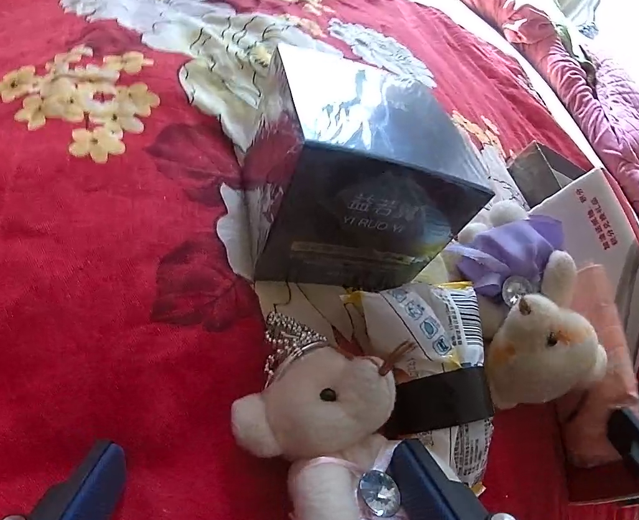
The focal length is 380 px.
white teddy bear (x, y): (343, 503)
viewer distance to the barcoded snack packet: 0.132 metres
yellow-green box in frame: 0
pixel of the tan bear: (545, 354)
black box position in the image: (365, 185)
